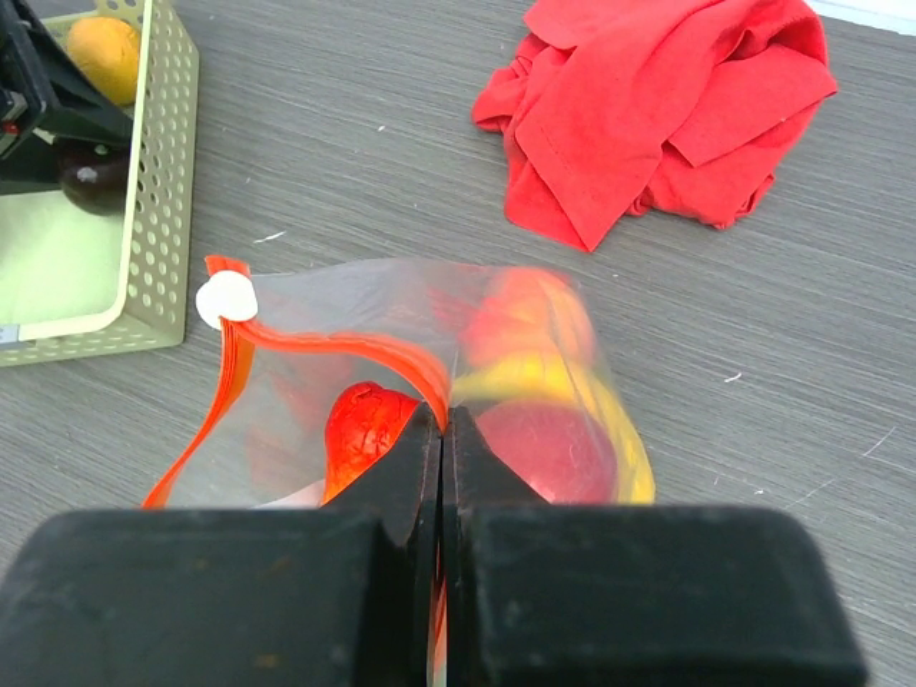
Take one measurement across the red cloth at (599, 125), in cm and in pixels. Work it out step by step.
True size ≈ 21.3 cm
Edge pixels: (478, 125), (806, 125)
Apparent size = 806 − 478 = 328 px
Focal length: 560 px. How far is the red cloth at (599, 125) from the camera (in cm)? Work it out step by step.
Depth = focal length × true size / apparent size = 560 × 21.3 / 328 = 36.4 cm
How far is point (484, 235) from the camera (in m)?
0.409
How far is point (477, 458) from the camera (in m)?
0.104
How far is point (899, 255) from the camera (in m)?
0.377
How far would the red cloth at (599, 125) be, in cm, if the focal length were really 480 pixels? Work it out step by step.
Depth = focal length × true size / apparent size = 480 × 21.3 / 328 = 31.2 cm
